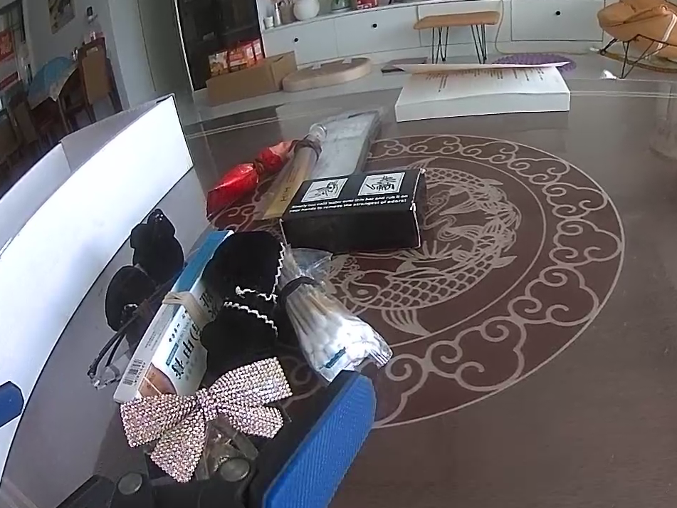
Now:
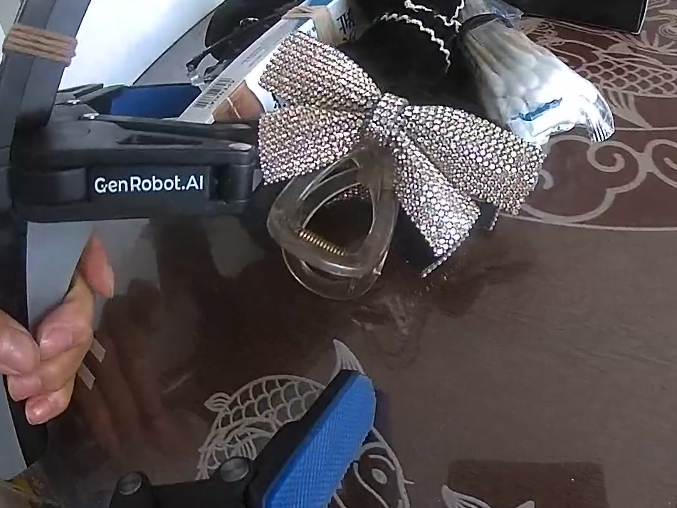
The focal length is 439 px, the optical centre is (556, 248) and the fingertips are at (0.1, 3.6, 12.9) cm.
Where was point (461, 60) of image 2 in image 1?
[287, 322]
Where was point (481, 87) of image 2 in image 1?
[300, 345]
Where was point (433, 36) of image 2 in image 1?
[258, 314]
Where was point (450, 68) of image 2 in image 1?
[279, 332]
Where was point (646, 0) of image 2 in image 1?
[418, 216]
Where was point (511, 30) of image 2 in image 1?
[314, 290]
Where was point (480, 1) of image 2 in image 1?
[294, 260]
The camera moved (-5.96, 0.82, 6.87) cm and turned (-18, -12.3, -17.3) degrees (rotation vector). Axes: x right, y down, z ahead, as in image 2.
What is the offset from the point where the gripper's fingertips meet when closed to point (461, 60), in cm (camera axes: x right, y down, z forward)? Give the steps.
Same point in image 1: (287, 322)
Lens distortion: too large to triangulate
Depth: about 16.2 cm
Right of the camera: about -3.8 cm
Down from the camera: about -7.5 cm
Offset = (right, down, depth) - fingertips = (-3.8, -7.5, 16.2) - (0.1, 3.6, 12.9) = (-3.9, -11.1, 3.3) cm
Would closing now pinch that exact spot? no
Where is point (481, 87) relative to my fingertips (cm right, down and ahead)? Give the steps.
Same point in image 1: (300, 345)
Lens distortion: too large to triangulate
Depth: about 14.8 cm
Right of the camera: about -2.7 cm
Down from the camera: about -5.8 cm
Offset = (right, down, depth) - fingertips = (-2.7, -5.8, 14.8) - (0.1, 3.6, 12.9) = (-2.8, -9.4, 1.9) cm
Would closing now pinch that exact spot? no
